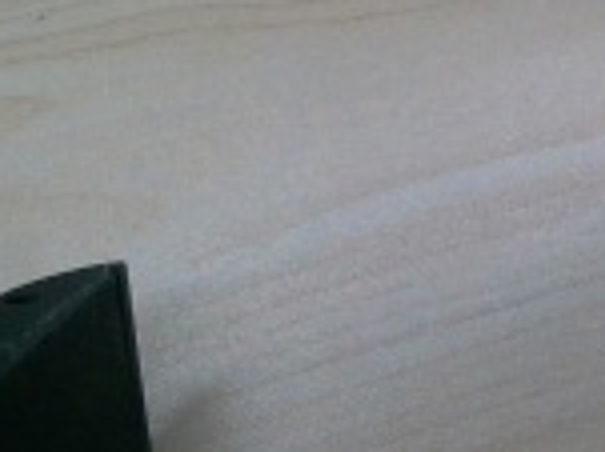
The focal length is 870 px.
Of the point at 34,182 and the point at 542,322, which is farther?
the point at 34,182

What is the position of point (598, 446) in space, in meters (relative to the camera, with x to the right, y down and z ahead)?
(0.033, 0.025, 0.094)

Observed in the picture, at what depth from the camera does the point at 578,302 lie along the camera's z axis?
0.334ft

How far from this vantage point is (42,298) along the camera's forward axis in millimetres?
84

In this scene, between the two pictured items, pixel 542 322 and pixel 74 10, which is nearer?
pixel 542 322

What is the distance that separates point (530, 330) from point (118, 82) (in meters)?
0.069

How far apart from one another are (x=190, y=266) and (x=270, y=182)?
0.050 ft

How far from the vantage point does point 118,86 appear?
132mm

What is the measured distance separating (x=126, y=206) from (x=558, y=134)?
5.8 cm

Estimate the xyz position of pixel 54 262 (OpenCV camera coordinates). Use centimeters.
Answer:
(-3.1, 0.5, 12.0)

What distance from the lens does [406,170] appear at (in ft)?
0.380

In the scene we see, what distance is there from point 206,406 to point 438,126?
0.155ft

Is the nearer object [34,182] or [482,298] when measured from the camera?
[482,298]

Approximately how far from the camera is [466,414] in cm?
9.8

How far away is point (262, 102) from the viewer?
12.6cm

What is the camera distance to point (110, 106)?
0.428 ft

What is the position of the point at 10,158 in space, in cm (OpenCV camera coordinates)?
(-3.9, -0.9, 12.9)

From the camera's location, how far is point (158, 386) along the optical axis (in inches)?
4.28

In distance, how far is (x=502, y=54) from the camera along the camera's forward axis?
12.2cm

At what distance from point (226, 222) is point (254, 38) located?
0.100 feet

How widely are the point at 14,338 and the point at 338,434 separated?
0.128 ft
